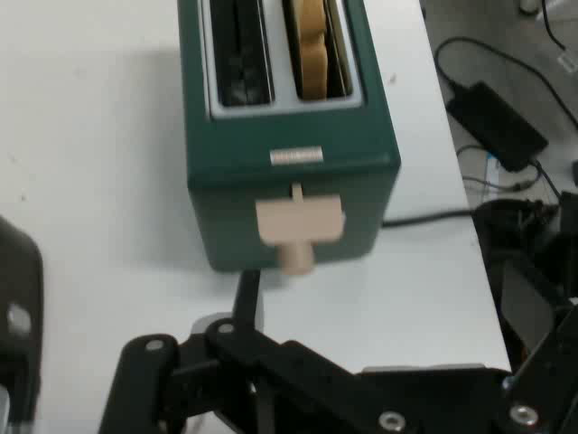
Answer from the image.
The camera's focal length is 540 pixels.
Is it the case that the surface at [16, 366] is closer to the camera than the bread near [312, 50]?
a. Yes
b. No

b.

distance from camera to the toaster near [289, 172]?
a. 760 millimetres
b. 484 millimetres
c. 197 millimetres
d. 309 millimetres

d.

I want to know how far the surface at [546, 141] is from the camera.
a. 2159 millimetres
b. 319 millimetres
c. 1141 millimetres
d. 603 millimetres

c.

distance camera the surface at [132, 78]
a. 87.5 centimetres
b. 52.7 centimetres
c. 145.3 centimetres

b.

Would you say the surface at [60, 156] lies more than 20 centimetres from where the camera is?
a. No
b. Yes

b.

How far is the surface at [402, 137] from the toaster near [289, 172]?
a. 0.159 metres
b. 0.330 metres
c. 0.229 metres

c.

